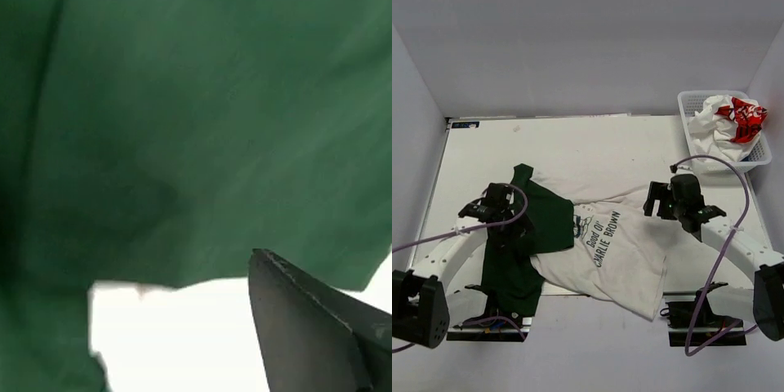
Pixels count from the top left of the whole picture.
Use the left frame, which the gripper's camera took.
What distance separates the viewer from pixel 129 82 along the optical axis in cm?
15.7

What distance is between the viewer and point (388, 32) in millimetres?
175

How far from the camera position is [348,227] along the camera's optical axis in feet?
0.75

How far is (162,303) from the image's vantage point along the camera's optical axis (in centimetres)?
23.2

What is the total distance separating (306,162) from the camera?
20.3cm

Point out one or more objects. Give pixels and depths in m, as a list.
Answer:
- green sleeve [175,88]: 0.164 m

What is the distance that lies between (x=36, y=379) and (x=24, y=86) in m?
0.14

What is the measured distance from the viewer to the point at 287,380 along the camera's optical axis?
0.12 metres

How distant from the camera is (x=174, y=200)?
0.19 m

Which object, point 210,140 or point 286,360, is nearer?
point 286,360

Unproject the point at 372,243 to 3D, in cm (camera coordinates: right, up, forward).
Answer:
(8.1, -2.2, 23.9)

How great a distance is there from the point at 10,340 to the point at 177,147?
112 mm

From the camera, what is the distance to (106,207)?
184 mm

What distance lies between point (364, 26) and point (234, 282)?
12.5 cm

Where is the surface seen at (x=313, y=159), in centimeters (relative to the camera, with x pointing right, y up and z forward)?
(4.6, 1.5, 20.4)

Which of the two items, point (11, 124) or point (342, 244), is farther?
point (342, 244)

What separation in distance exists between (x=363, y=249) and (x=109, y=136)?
0.14 metres

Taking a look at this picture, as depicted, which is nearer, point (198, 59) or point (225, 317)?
point (198, 59)
